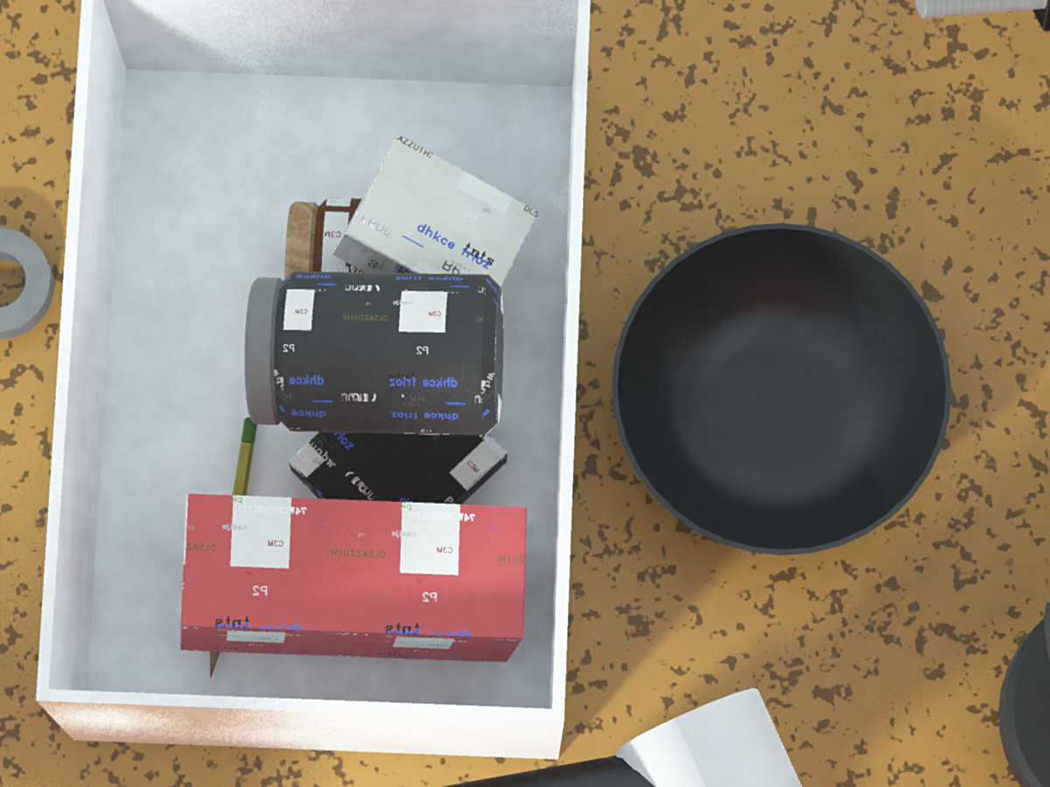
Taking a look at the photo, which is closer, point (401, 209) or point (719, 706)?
point (719, 706)

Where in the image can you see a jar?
(375, 352)

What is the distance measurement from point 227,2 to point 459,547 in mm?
312

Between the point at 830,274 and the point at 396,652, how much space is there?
1.035 ft

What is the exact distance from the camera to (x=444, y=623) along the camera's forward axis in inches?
75.38

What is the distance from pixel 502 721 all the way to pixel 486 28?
379 mm

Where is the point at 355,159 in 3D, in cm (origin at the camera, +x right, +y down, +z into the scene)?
(-9.4, -13.0, 209.0)

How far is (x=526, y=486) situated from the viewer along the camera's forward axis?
2.05 meters

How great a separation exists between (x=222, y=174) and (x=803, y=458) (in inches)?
14.04

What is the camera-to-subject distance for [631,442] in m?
2.01

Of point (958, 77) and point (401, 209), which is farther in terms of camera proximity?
point (958, 77)

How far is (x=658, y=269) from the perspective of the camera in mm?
2082

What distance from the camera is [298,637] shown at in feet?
6.35

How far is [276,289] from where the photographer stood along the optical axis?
1.91 meters

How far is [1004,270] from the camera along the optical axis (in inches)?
82.02

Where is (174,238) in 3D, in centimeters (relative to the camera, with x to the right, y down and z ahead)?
(-19.3, -8.6, 208.0)

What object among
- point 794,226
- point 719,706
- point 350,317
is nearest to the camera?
point 719,706

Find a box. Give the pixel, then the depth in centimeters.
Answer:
(433,219), 196.8 centimeters

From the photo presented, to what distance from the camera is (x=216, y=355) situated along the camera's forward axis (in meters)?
2.07
